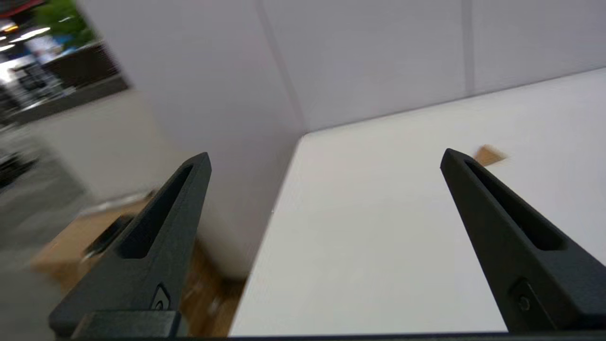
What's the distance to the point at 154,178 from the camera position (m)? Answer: The depth is 1.139 m.
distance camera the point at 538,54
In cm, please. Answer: 61.7 cm or so.
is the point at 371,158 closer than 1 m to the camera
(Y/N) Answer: Y
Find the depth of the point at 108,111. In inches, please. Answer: About 39.1 in.
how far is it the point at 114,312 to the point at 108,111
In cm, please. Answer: Approximately 114.1 cm.
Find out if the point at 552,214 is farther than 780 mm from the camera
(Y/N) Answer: N
